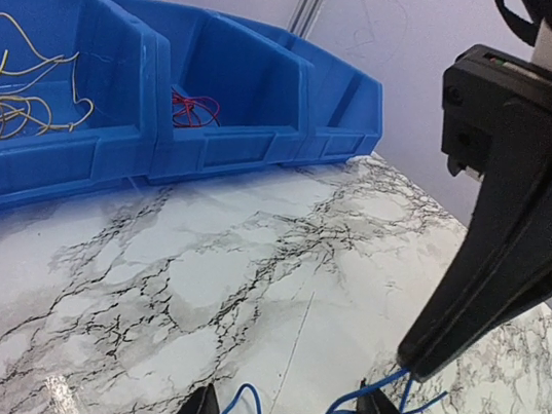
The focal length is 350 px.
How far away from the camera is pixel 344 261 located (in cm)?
28.4

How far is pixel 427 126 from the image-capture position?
0.52m

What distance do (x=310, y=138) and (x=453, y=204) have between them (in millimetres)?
317

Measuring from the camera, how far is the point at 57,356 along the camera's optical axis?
13.6 centimetres

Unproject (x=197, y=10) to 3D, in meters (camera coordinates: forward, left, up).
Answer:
(0.384, 0.099, 0.248)

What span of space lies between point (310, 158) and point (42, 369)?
0.987ft

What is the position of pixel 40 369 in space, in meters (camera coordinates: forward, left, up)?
(0.127, 0.113, -0.076)

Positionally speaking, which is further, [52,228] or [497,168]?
[52,228]

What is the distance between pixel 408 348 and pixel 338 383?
0.13 meters

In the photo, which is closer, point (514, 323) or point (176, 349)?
point (176, 349)

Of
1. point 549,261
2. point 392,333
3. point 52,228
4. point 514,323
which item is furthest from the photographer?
point 514,323

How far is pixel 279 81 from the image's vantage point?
0.32m

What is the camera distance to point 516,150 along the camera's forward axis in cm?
7.7

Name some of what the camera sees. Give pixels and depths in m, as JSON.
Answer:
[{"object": "blue bins", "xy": [103, 159], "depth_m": 0.196}, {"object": "marble table", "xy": [257, 277], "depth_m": 0.233}]

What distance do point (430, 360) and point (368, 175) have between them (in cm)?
39.3

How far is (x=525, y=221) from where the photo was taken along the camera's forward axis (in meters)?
0.07

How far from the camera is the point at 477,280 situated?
7.2cm

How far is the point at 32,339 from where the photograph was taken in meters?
0.14
